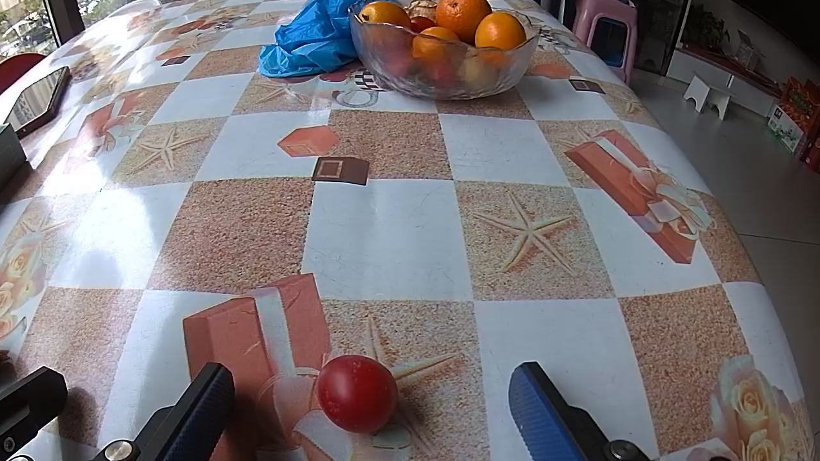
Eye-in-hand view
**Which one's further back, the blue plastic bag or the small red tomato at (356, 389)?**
The blue plastic bag

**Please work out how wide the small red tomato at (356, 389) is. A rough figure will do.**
0.02 m

